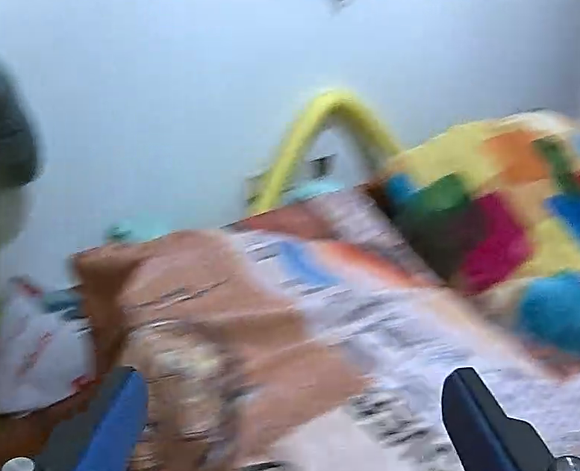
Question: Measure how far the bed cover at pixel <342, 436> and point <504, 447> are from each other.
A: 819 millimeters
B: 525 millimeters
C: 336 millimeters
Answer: C

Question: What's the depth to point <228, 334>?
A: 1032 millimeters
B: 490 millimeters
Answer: B

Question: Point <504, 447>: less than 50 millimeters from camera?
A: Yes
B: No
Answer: B

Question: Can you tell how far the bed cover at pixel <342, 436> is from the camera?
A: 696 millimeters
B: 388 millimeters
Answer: B

